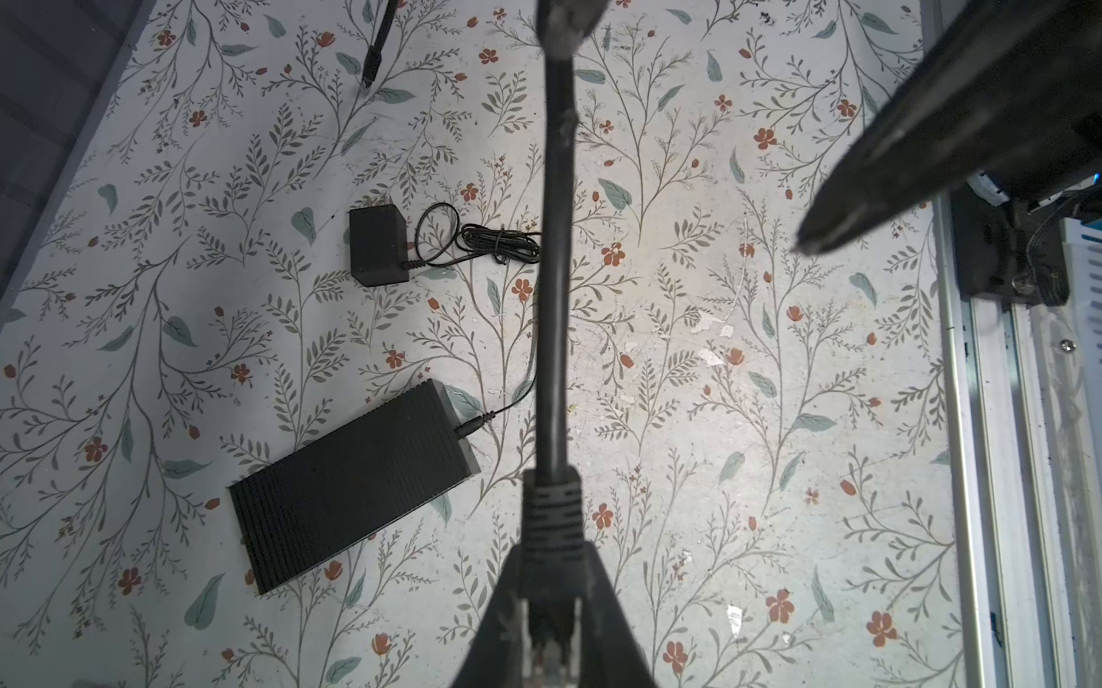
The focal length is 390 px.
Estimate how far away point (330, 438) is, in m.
0.250
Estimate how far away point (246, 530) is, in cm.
23.7
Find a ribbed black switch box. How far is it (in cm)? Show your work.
Location: (392, 460)
Edges: (244, 541), (454, 428)
Size in the image = sqrt((454 - 244)^2 + (541 - 428)^2) = 238 px
Real size: about 14.0 cm
Depth = focal length * real size / size in the image = 390 * 14.0 / 238 = 22.9 cm
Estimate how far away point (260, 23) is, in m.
0.357
